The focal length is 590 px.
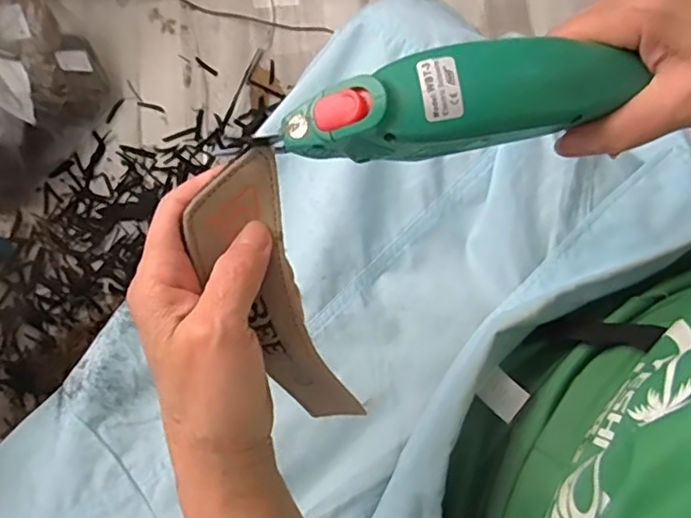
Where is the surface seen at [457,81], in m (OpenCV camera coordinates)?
(0.045, -0.071, 0.234)

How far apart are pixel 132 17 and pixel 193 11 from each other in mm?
107

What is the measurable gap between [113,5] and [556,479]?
1.047 m

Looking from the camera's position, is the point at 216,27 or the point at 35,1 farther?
the point at 216,27

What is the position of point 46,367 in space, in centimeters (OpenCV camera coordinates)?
(-45.6, 16.5, 89.9)

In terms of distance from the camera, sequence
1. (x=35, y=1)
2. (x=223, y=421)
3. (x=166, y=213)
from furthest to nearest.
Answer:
(x=35, y=1) → (x=166, y=213) → (x=223, y=421)

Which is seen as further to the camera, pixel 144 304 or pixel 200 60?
pixel 200 60

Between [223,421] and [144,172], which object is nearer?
[223,421]

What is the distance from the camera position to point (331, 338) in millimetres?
427

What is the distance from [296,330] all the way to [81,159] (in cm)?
85.0

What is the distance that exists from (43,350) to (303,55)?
647 mm

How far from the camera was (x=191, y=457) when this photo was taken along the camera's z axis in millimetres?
233

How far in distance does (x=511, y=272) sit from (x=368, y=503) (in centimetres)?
18.8

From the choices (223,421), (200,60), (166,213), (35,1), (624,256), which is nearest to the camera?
(223,421)

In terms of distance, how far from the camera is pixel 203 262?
0.852ft

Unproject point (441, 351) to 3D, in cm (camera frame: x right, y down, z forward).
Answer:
(7.0, 6.8, 42.9)

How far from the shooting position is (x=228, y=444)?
0.233 metres

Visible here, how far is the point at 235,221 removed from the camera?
26.4cm

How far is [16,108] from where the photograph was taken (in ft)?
2.801

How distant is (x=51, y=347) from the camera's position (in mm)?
908

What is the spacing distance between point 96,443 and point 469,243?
30.3cm

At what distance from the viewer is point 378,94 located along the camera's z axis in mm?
231

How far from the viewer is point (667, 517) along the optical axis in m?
0.217
